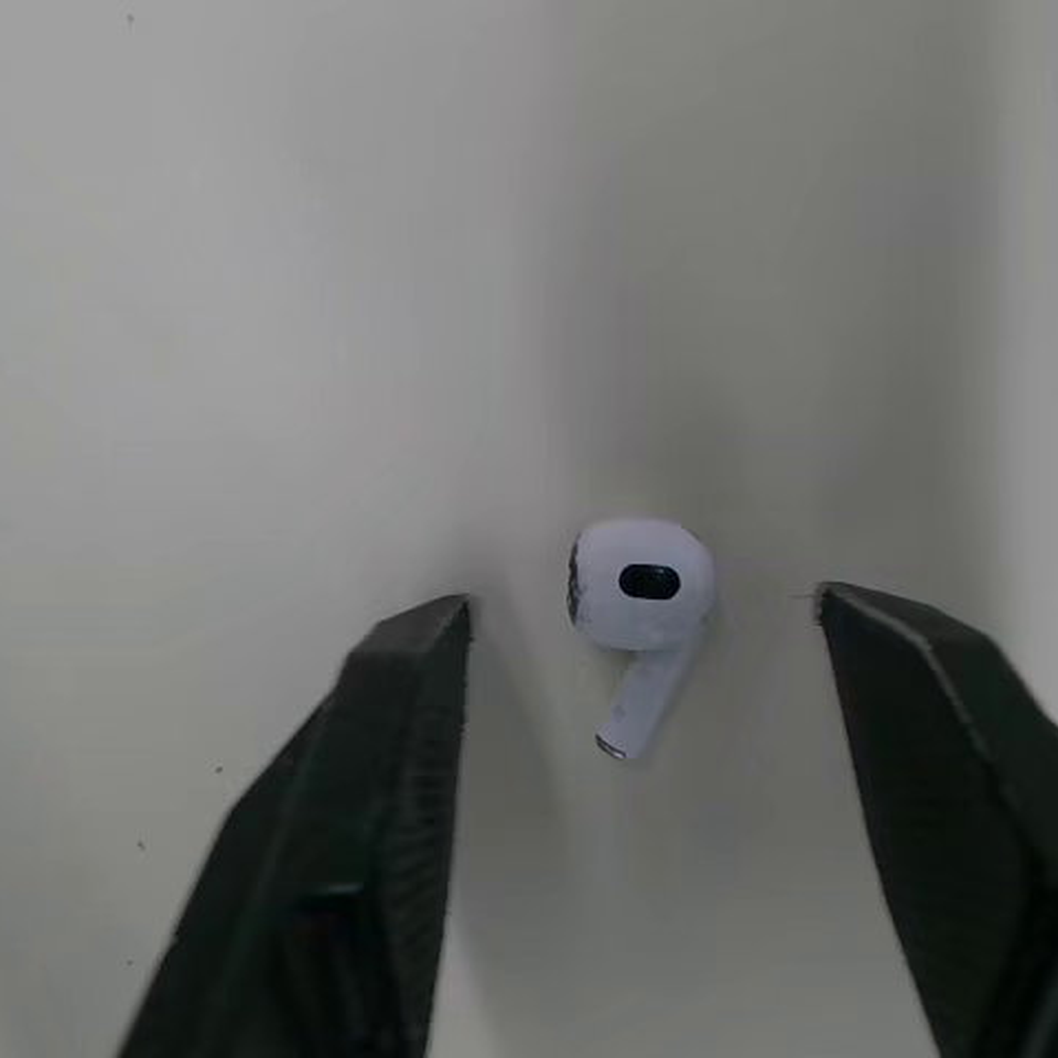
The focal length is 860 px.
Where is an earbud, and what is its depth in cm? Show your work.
Location: (642, 594)
Edge pixels: (641, 521), (641, 750)
Apparent size = 750 - 521 = 229 px
Actual size: about 2.8 cm
Distance from the camera = focal length * actual size / apparent size = 860 * 2.8 / 229 = 10.5 cm
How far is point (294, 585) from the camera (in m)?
0.099
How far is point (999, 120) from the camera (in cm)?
9.3
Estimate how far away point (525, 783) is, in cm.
10.5
